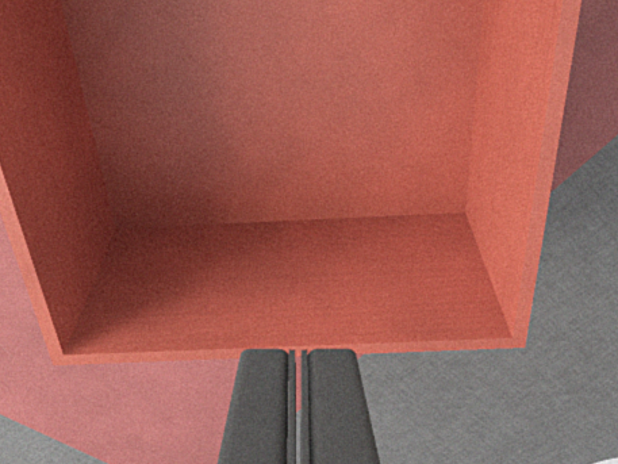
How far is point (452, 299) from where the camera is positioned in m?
0.267

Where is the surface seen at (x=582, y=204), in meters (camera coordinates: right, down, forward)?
(0.128, -0.013, 0.320)

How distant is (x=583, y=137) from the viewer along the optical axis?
0.299 metres

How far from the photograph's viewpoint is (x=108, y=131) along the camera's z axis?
0.293 meters

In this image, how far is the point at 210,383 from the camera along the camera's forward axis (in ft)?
1.264

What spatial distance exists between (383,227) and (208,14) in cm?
12.1

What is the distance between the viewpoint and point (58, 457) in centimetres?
42.2

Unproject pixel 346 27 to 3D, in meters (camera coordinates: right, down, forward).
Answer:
(0.015, -0.082, 0.267)

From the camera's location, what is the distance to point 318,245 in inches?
11.88

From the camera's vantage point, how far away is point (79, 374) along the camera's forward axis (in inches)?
14.98

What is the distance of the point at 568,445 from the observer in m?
0.417
